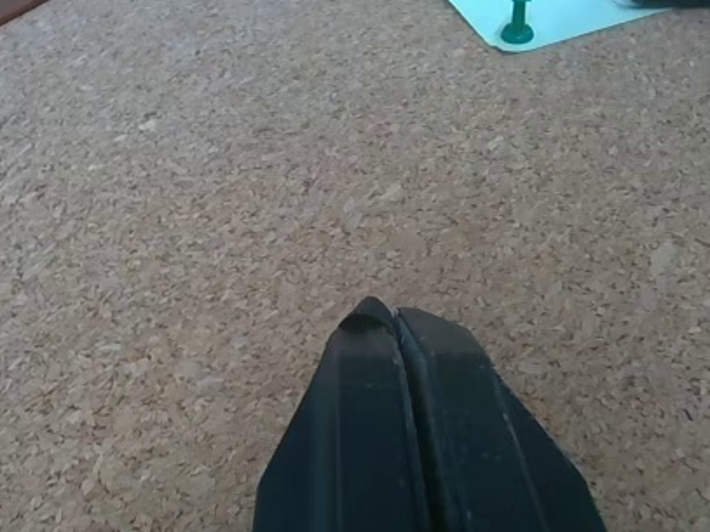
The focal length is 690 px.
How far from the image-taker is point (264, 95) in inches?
6.21

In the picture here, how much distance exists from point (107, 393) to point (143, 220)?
0.039 meters

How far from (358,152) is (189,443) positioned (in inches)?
2.73

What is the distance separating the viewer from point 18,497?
0.311 feet

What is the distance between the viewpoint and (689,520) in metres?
0.087

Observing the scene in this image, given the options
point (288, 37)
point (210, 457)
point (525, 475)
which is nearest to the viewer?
point (525, 475)

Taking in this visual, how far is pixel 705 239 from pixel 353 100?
0.254ft

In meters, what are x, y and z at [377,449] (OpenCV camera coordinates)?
(0.002, 0.019, 0.069)

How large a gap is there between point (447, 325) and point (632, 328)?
0.102ft

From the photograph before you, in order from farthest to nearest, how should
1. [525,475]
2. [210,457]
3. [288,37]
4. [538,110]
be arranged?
[288,37] → [538,110] → [210,457] → [525,475]

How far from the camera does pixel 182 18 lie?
188 millimetres

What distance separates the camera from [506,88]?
0.498 ft

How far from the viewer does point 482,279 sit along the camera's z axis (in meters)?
0.115

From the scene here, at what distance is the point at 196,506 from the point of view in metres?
0.092

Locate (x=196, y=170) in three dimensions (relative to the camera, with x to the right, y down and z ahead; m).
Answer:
(-0.033, -0.020, 0.141)

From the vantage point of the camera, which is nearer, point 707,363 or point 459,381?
point 459,381

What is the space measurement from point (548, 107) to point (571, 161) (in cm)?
1.8

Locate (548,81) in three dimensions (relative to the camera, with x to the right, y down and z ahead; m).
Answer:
(0.043, -0.041, 0.153)

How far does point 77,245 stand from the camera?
0.129 meters

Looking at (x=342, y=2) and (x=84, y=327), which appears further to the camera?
(x=342, y=2)

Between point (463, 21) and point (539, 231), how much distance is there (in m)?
0.076

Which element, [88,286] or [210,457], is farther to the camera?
[88,286]

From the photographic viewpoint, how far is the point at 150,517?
91 millimetres
